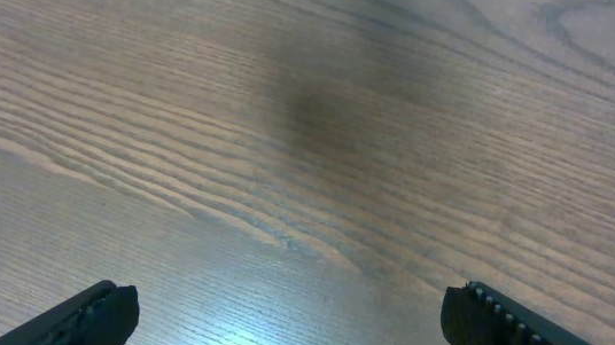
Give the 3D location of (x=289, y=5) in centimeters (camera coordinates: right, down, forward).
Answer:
(-1.6, -14.4, 31.9)

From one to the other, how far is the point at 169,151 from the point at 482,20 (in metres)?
0.284

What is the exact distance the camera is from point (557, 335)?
68 millimetres

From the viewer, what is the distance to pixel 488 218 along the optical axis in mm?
292

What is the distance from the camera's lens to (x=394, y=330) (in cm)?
27.7

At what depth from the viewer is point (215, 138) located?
299mm

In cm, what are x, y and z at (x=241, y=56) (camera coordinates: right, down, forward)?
(-5.6, -9.7, 31.1)

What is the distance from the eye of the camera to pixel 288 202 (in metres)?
0.291

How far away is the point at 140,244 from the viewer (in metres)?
0.284

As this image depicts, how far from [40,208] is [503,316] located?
329mm

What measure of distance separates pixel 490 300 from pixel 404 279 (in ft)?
0.689

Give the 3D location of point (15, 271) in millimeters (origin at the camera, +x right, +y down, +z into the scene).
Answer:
(-228, 77, 279)

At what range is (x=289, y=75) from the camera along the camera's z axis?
0.309 meters

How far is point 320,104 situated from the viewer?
305 millimetres

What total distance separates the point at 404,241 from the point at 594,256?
14.4cm

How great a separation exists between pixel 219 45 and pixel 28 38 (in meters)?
0.169

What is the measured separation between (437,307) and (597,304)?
0.118 meters

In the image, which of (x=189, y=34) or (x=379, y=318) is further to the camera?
(x=189, y=34)

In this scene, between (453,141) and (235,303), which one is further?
(453,141)

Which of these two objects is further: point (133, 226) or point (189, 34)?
point (189, 34)

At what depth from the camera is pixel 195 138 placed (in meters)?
0.298
